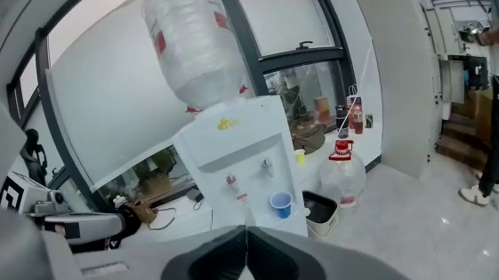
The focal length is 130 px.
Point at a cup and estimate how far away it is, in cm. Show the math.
Position in the image: (280, 200)
Edges: (281, 192), (281, 218)
Size in the image = 218 - 192 = 26 px
True size ~ 9.2 cm
Depth = focal length * true size / size in the image = 130 * 9.2 / 26 = 46.0 cm
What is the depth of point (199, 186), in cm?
36.3
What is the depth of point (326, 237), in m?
0.646
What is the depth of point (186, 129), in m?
0.305
